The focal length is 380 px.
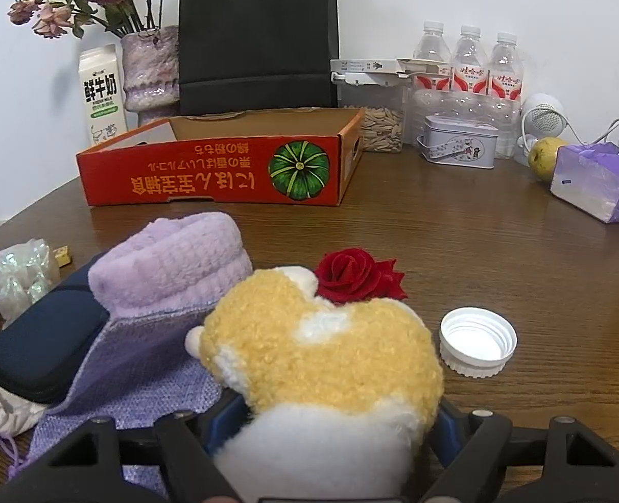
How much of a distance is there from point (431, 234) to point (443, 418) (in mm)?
231

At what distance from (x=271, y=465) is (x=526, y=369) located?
0.496ft

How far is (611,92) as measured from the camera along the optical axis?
49.3 cm

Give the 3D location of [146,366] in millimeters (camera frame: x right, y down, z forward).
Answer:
(-76, 50, 157)

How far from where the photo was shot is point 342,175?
1.179 feet

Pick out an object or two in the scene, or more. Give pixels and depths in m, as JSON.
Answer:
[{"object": "open red cardboard box", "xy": [210, 177], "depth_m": 0.376}, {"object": "purple pack", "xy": [598, 183], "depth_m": 0.348}, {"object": "yellow-and-white plush toy", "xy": [323, 361], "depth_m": 0.105}, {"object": "tin", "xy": [460, 142], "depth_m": 0.498}, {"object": "pear", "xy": [545, 154], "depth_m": 0.439}]

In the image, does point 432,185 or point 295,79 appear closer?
point 432,185

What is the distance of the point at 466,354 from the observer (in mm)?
164

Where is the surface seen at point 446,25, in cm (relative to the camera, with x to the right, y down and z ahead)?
(22.1, -39.7, 53.6)

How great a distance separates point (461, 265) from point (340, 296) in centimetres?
12.2

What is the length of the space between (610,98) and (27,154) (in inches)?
54.29

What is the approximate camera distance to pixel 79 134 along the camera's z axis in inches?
30.54

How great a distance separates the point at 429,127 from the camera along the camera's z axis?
0.510 meters

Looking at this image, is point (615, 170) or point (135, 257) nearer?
point (135, 257)

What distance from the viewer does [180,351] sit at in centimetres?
16.9

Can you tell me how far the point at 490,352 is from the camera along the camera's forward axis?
16.6 centimetres

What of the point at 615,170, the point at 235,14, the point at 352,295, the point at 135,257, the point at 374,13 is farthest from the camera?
the point at 374,13

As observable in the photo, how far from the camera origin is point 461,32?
20.35 inches
